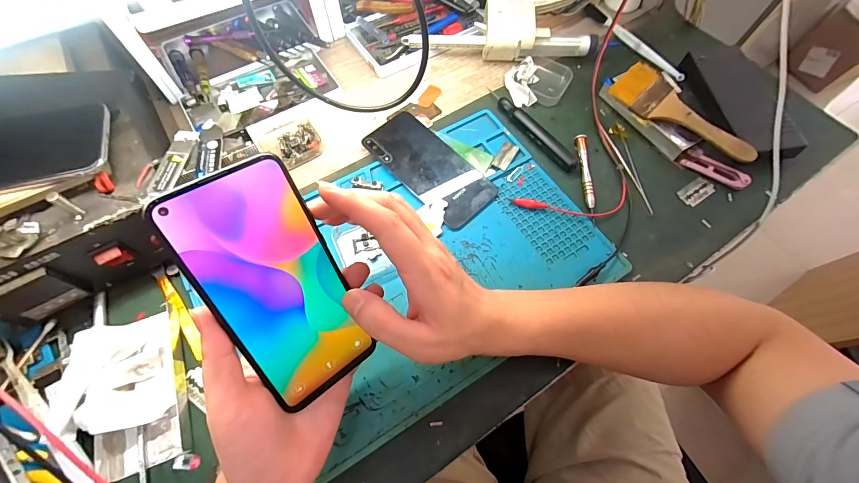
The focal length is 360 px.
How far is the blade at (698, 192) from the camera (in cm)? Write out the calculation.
Opposite edges: (682, 201), (710, 181)
Real size across the view ≈ 3.8 cm
Size in the image = √((710 - 682)² + (201 - 181)²) = 34 px
Distance from the camera = focal length · real size / size in the image = 360 · 3.8 / 34 = 40.2 cm
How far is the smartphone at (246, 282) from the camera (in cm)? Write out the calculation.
Opposite edges: (200, 177), (337, 382)
Real size across the view ≈ 15.4 cm
Size in the image = √((337 - 200)² + (382 - 177)²) = 247 px
Distance from the camera = focal length · real size / size in the image = 360 · 15.4 / 247 = 22.4 cm
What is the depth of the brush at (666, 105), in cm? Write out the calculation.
Opposite edges: (624, 72), (750, 163)
Real size across the view ≈ 17.6 cm
Size in the image = √((750 - 624)² + (163 - 72)²) = 155 px
Distance from the camera = focal length · real size / size in the image = 360 · 17.6 / 155 = 40.9 cm
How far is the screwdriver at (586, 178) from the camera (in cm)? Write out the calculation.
Opposite edges: (579, 134), (591, 212)
Real size across the view ≈ 8.9 cm
Size in the image = √((591 - 579)² + (212 - 134)²) = 79 px
Distance from the camera = focal length · real size / size in the image = 360 · 8.9 / 79 = 40.6 cm
